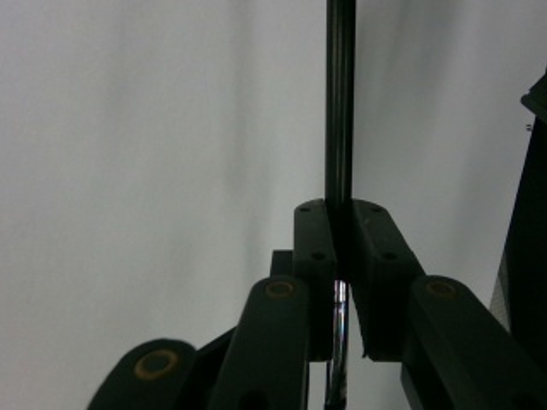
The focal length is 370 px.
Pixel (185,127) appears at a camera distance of 15 cm.
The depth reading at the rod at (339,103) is 8 cm.
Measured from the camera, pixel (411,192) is 16 cm away.
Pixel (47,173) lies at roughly 15 cm from the camera.
